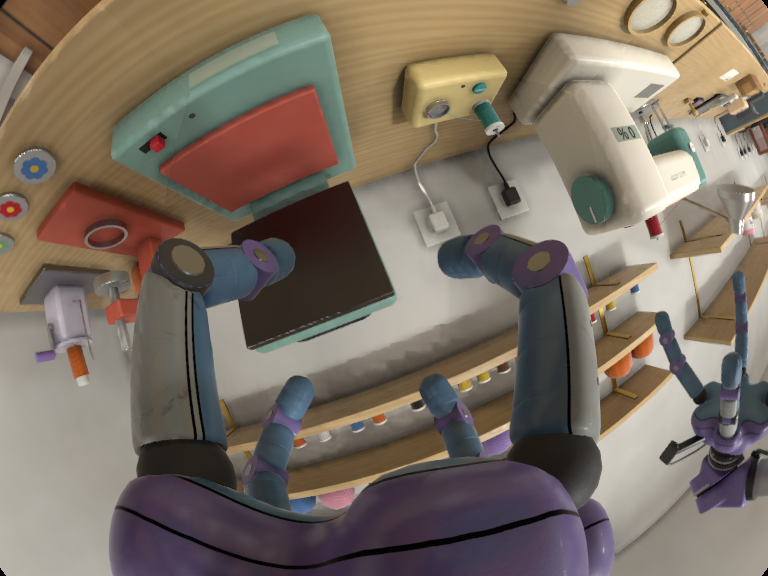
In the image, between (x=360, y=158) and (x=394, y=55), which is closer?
(x=394, y=55)

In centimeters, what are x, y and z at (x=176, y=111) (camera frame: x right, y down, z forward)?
(-16.8, -14.3, 15.7)

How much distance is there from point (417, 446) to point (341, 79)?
636 millimetres

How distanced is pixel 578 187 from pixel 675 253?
0.726m

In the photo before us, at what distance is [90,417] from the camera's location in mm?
378

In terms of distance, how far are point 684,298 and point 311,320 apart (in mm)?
1178

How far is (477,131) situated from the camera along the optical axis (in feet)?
1.675

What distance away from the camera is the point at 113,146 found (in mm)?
151

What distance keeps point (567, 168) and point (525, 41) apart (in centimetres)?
20.1

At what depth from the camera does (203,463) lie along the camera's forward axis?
0.134 feet

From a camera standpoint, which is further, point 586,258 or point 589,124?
point 586,258

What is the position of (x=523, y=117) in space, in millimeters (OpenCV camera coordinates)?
(236, -289, 386)

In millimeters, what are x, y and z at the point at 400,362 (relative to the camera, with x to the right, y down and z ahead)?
(35, 160, 600)

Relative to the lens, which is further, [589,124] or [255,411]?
[255,411]

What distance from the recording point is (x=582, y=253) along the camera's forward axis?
23.97 inches

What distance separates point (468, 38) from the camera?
236 mm

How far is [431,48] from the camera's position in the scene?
246mm

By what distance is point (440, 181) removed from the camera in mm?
611

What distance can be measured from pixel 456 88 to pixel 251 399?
0.718 meters

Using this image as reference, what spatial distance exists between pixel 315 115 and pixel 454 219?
42.3cm

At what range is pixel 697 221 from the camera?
0.617 m

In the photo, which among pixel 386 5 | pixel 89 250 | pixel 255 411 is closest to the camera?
pixel 386 5

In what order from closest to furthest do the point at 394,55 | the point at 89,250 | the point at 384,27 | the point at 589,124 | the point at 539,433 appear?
the point at 539,433 → the point at 384,27 → the point at 394,55 → the point at 589,124 → the point at 89,250
